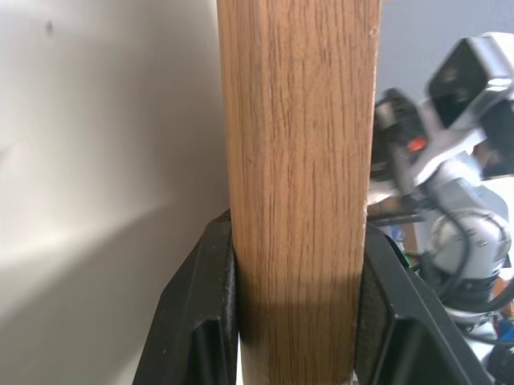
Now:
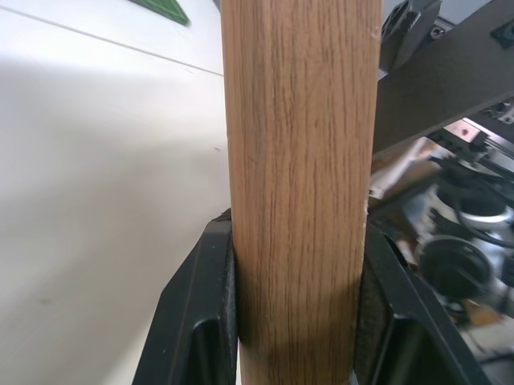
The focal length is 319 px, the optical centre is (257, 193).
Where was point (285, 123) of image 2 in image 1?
moved
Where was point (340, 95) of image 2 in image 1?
moved
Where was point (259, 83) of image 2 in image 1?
moved
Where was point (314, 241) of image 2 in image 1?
moved
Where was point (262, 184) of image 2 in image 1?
moved
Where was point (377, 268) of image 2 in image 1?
on the gripper
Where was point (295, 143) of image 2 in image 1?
moved
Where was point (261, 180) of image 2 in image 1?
moved
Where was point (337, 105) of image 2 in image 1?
moved
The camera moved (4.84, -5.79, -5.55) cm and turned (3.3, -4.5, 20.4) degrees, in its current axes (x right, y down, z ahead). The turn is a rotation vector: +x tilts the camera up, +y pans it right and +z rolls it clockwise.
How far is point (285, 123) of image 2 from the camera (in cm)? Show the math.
Same point in image 1: it moved, so can't triangulate
Depth by eye ≈ 6.2 cm
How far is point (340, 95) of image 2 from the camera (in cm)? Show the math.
Same point in image 1: it moved, so can't triangulate
Depth by eye ≈ 6.2 cm
